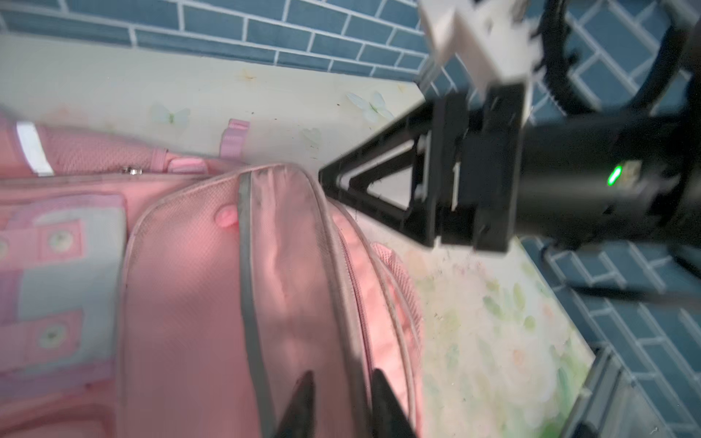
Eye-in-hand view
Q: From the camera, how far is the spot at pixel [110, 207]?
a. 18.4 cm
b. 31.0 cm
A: a. 18.4 cm
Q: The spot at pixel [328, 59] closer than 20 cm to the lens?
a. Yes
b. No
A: b. No
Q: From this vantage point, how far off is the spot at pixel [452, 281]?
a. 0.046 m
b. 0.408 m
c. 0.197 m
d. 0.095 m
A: b. 0.408 m
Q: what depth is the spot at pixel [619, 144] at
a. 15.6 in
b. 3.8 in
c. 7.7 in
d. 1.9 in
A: b. 3.8 in
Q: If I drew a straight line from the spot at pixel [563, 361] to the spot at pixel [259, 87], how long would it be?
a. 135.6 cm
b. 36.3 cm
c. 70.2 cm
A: c. 70.2 cm
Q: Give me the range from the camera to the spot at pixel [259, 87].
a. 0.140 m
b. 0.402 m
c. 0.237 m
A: b. 0.402 m
